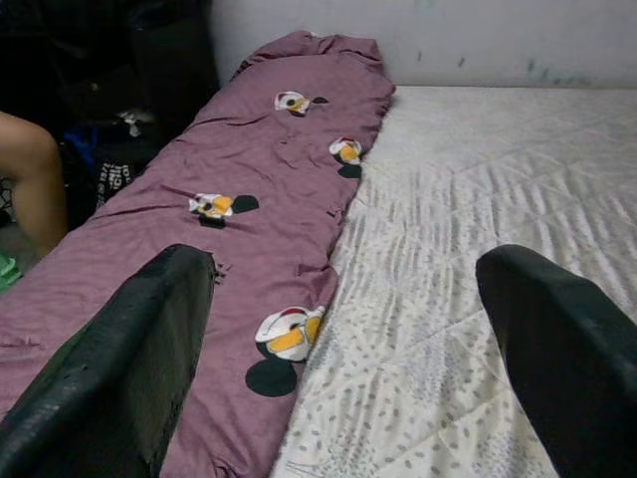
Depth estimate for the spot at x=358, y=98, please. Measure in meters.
1.021 meters.

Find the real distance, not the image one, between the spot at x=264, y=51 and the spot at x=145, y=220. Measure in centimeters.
72.6 centimeters.

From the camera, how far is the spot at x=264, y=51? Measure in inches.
47.4 inches.

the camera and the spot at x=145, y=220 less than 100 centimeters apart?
Yes.

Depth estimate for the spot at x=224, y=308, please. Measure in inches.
20.6 inches.

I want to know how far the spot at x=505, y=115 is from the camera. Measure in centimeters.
98.1 centimeters.

